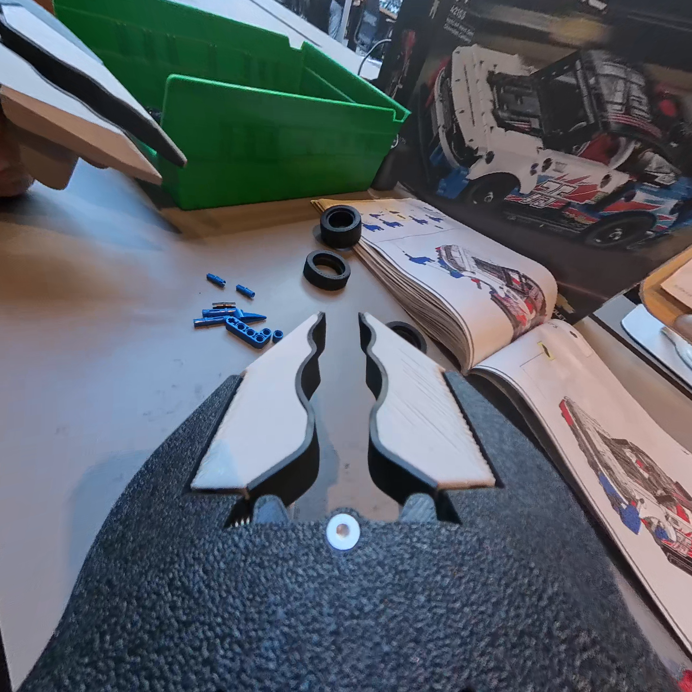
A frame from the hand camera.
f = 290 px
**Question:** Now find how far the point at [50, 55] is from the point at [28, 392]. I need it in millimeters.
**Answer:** Around 179 mm, point to point.

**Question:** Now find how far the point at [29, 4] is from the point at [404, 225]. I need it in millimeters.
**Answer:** Around 320 mm, point to point.

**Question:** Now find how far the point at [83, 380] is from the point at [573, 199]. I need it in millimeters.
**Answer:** Around 469 mm, point to point.

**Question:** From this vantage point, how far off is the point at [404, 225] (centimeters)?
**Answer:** Its depth is about 35.7 cm.

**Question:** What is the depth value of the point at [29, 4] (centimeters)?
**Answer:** I'd estimate 16.3 cm.

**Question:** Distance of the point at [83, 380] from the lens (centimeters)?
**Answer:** Maybe 16.1 cm.

